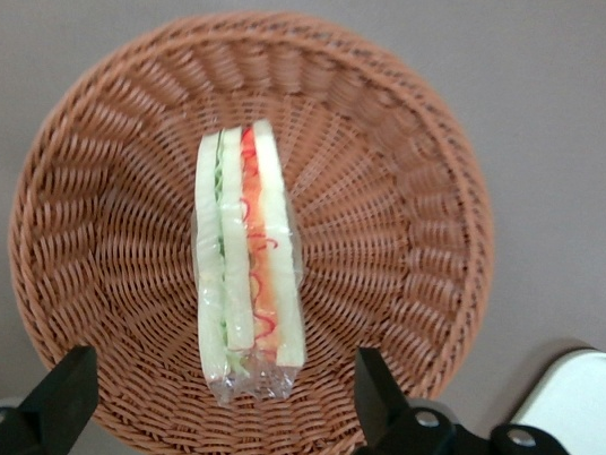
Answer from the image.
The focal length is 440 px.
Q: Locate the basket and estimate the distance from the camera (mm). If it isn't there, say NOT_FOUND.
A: (x=101, y=241), 307 millimetres
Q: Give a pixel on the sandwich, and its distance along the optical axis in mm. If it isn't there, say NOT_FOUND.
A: (x=244, y=260), 213 millimetres
